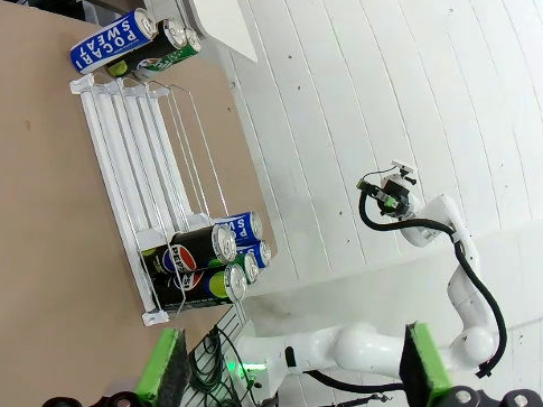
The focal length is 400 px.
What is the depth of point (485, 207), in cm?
174.2
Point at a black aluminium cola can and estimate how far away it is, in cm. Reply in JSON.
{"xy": [195, 248], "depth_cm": 54.9}
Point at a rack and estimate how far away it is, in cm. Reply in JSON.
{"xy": [144, 186], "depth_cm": 65.7}
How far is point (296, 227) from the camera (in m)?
2.06
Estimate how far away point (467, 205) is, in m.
1.77
